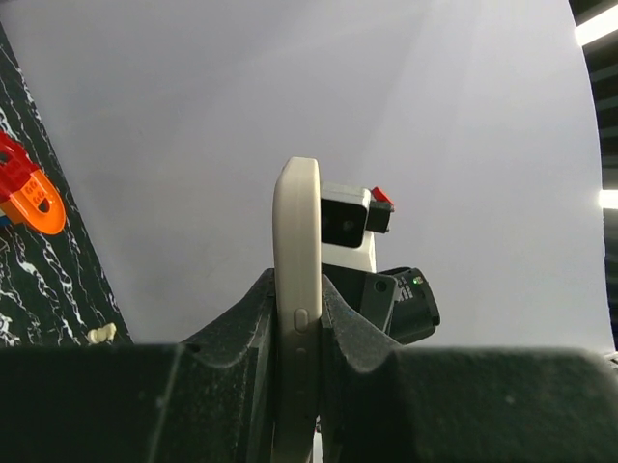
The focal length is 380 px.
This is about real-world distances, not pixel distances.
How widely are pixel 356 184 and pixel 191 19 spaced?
0.435 m

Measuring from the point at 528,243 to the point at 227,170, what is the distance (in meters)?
0.605

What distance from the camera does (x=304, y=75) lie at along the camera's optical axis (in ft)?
2.271

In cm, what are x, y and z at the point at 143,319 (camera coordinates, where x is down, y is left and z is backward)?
(17.0, 31.7, -75.3)

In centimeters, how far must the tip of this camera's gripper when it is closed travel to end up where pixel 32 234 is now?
57.3

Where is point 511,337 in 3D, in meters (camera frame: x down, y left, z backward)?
(0.213, -0.434, -0.777)

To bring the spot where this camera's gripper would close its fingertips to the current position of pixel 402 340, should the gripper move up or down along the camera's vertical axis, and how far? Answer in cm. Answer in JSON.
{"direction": "down", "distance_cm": 7.6}

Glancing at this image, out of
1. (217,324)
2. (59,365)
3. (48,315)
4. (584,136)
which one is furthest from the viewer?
(584,136)

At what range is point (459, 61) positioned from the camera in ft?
2.222

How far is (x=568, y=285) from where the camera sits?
759 mm

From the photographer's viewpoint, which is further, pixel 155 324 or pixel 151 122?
pixel 155 324

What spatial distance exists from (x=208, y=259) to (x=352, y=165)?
33.2 cm

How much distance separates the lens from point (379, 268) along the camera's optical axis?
738 millimetres

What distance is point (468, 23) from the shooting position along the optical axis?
668 millimetres

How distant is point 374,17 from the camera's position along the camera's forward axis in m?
0.674

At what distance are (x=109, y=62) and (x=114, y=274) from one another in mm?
401

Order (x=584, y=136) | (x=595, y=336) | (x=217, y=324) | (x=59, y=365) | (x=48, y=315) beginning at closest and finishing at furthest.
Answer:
(x=59, y=365) < (x=217, y=324) < (x=48, y=315) < (x=584, y=136) < (x=595, y=336)

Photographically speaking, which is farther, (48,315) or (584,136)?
(584,136)

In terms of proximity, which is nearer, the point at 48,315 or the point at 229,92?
the point at 48,315

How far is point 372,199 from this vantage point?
273 millimetres

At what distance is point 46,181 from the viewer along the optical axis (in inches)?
21.88

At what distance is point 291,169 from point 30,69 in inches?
32.35

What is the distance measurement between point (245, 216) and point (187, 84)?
0.271 meters

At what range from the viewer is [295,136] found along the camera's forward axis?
706 mm

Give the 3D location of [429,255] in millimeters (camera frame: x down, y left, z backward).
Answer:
(40, -248, -735)

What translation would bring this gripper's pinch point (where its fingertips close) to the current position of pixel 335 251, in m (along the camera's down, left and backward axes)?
(-0.006, -0.026, -0.128)

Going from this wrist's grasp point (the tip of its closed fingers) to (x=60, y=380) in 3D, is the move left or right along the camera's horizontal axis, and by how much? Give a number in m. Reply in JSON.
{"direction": "left", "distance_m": 0.019}
